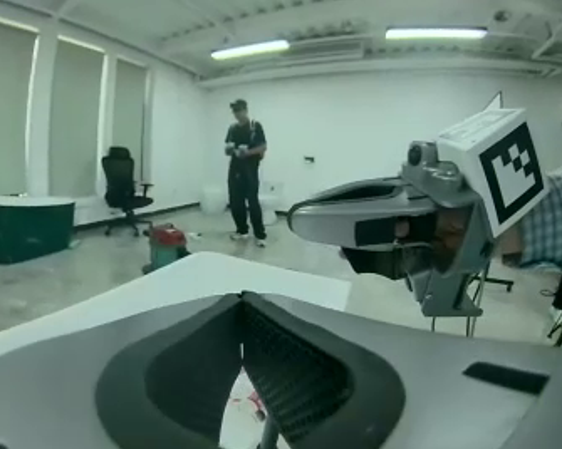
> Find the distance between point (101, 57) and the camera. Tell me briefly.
Somewhere near 2.6 m.
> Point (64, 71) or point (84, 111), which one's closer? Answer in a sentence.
That would be point (64, 71).
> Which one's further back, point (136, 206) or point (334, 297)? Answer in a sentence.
It's point (136, 206).
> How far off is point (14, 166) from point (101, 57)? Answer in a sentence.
The distance is about 2.0 m.
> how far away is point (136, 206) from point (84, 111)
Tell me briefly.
About 1.6 m.
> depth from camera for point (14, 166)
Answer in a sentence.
It's 2.0 m away.
